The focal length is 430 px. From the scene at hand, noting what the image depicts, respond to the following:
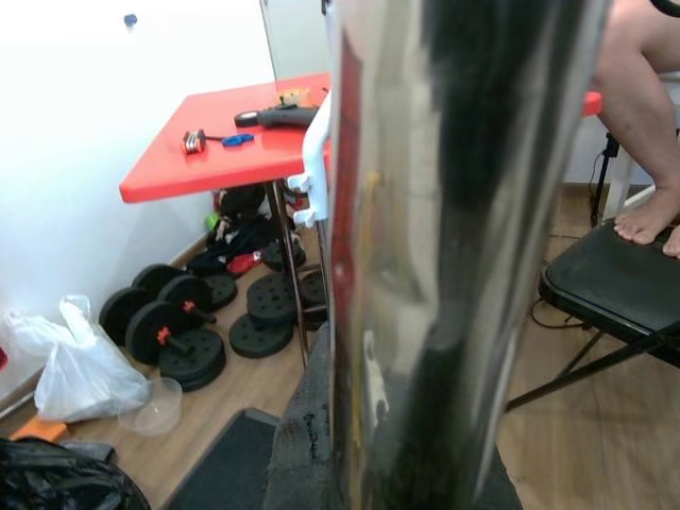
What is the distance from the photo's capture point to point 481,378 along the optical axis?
2.78 inches

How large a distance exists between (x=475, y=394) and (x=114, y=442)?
131.1cm

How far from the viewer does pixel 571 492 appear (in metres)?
0.892

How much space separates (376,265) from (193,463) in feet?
3.755

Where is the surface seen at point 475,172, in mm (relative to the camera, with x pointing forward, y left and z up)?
(68, -21, 13)

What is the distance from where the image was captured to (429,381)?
0.230ft

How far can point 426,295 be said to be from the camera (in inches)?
2.83

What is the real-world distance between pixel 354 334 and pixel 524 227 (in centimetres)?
3.4

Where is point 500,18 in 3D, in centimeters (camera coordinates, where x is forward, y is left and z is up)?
(8.3, -3.0, 4.6)

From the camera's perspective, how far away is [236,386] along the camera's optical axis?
1.230 meters

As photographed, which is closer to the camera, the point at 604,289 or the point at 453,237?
the point at 453,237

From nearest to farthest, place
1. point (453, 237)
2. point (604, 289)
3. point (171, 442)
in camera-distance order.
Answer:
point (453, 237), point (604, 289), point (171, 442)

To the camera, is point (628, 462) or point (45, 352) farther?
point (45, 352)

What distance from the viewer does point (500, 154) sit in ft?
0.213

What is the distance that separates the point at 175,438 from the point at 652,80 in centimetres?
137.6

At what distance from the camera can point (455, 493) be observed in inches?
2.86

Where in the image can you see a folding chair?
(615, 298)

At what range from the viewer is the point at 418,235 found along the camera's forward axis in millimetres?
72
